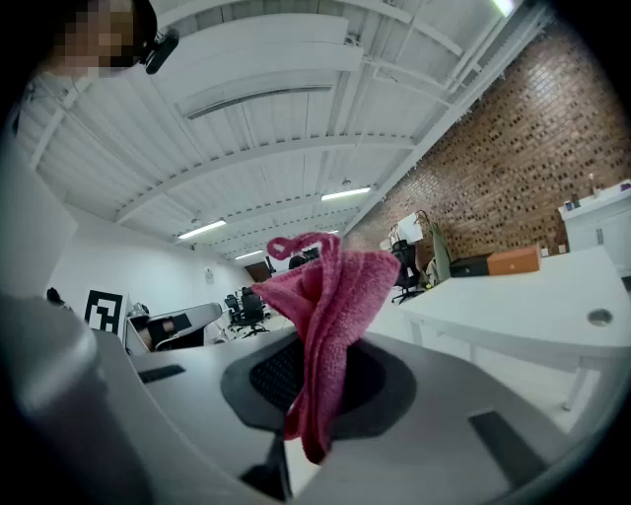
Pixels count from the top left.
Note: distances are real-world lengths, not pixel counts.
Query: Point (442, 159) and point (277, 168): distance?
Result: Around 2.85 m
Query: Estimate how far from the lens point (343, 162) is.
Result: Around 2.66 m
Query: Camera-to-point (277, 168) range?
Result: Around 2.37 m
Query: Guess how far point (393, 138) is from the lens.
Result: Around 2.13 m
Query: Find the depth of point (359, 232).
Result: Around 5.72 m
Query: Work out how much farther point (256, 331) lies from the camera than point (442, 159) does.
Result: Around 1.19 m
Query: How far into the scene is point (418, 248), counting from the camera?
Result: Around 2.94 m
